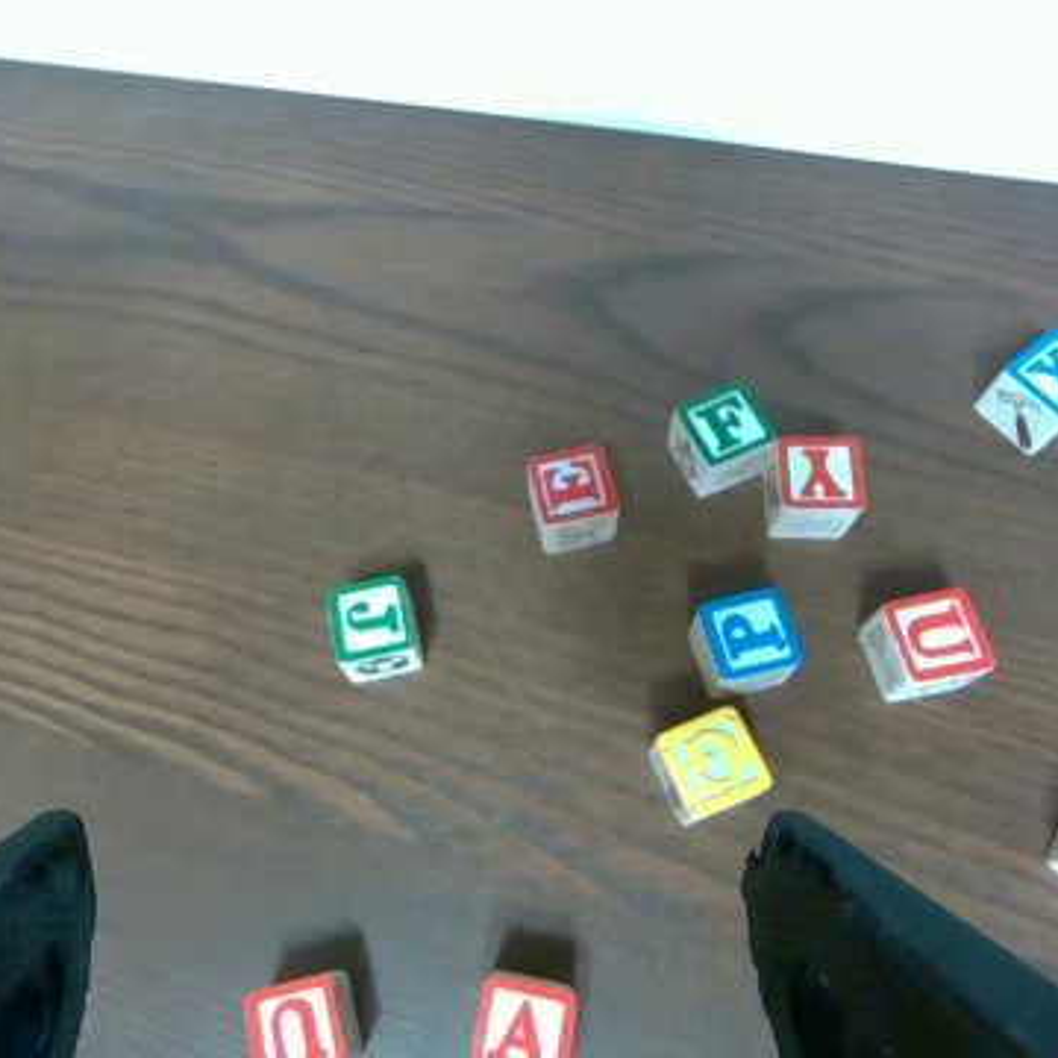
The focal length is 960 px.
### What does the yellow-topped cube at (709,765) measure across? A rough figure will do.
roughly 3 centimetres

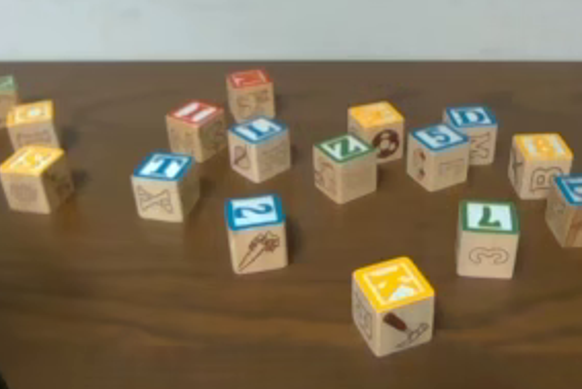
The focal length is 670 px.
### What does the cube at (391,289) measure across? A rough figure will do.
roughly 4 centimetres

